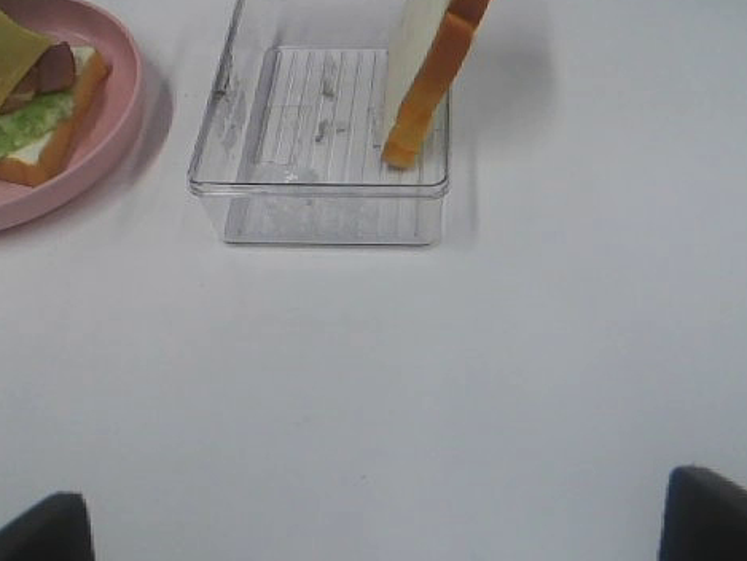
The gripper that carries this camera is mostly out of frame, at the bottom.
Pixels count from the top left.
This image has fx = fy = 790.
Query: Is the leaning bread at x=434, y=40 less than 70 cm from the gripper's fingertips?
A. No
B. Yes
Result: B
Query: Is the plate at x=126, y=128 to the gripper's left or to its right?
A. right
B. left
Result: B
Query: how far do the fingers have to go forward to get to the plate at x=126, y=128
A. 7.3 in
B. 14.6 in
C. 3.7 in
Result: B
